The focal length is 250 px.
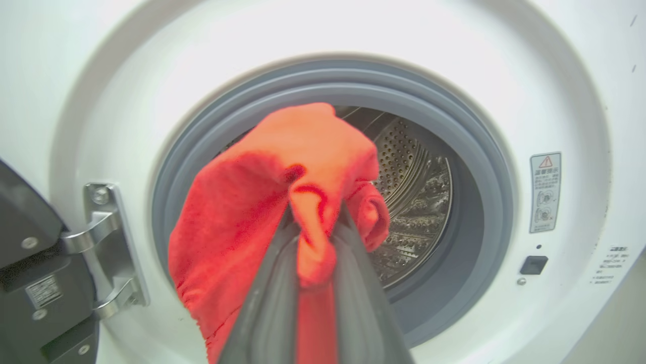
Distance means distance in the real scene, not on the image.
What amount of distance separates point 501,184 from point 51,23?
0.351 meters

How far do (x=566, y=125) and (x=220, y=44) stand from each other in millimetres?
266

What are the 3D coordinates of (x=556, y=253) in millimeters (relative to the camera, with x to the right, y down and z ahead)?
(233, 77, 237)

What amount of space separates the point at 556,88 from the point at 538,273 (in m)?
0.186

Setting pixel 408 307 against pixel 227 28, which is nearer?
pixel 227 28

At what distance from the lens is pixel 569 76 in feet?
0.549

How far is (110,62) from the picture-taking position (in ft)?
0.537

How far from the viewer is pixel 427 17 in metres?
0.161

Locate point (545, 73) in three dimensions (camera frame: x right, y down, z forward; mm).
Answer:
(160, -73, 170)

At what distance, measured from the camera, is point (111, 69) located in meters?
0.166

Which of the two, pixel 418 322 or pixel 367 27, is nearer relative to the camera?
pixel 367 27

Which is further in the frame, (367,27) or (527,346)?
(527,346)

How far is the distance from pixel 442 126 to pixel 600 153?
134mm

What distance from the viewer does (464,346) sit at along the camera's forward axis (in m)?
0.293

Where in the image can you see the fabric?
(242, 212)

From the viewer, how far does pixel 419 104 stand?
0.182 meters

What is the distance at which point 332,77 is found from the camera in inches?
7.03

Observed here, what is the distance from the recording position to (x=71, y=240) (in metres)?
0.177
